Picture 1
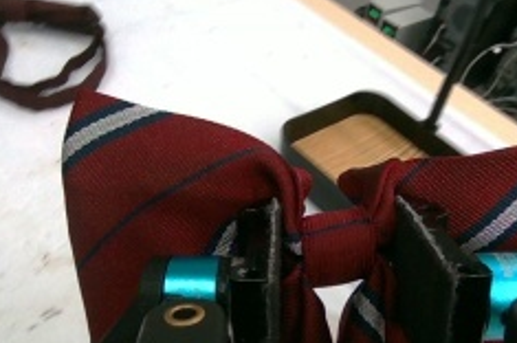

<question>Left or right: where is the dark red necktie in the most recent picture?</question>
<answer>left</answer>
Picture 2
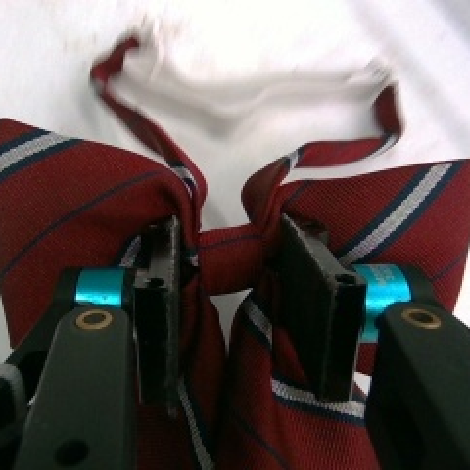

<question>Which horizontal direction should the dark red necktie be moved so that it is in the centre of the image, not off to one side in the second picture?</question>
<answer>right</answer>
